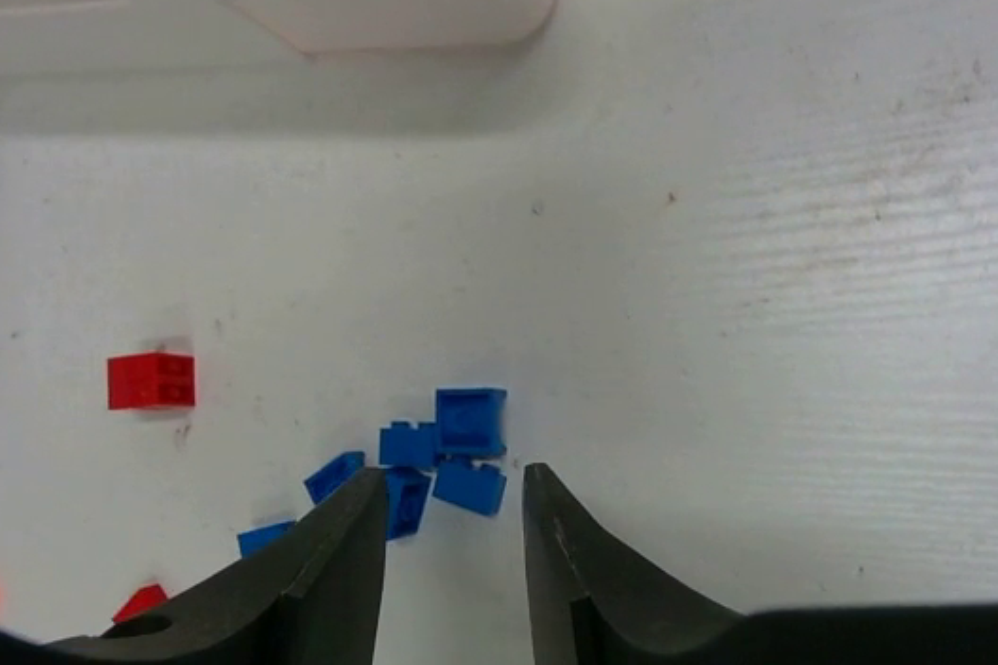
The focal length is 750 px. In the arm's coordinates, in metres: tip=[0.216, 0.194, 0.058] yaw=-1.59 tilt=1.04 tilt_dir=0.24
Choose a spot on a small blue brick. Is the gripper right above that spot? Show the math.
Small blue brick: pixel (465, 416)
Where the gripper would land: (517, 478)
Error right in the picture ≈ -0.012 m
Error up in the picture ≈ 0.016 m
Picture right, in the arm's axes = (cos(yaw), sin(yaw)) = (cos(-1.59), sin(-1.59)) = (-0.019, -1.000)
Picture up, in the arm's axes = (-sin(yaw), cos(yaw)) = (1.000, -0.019)
Move = error right × picture right + error up × picture up = -0.012 × (-0.019, -1.000) + 0.016 × (1.000, -0.019) = (0.016, 0.012) m
Goal = tip + move = (0.216, 0.194) + (0.016, 0.012) = (0.232, 0.206) m
Length of the move = √(0.016² + 0.012²) = 0.02000 m
Lined up (within 0.02 m)? 0.02000 ≥ 0.02, so no
